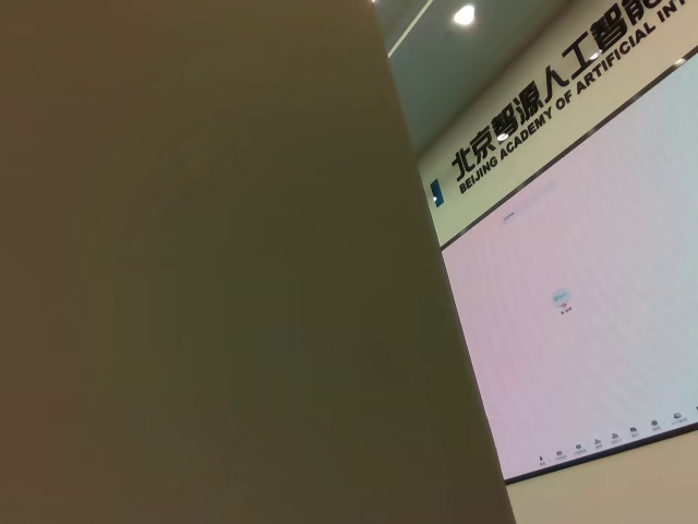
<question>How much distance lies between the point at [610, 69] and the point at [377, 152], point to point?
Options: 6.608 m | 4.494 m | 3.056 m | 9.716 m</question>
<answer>4.494 m</answer>
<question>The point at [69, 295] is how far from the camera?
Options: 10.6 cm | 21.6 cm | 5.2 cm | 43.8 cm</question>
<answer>43.8 cm</answer>
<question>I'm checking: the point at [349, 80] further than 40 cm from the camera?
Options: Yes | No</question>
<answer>Yes</answer>
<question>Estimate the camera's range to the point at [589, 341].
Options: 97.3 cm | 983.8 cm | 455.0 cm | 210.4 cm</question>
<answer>455.0 cm</answer>
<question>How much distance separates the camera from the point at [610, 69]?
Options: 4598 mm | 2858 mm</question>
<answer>4598 mm</answer>
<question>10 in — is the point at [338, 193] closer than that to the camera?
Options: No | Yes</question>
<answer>No</answer>
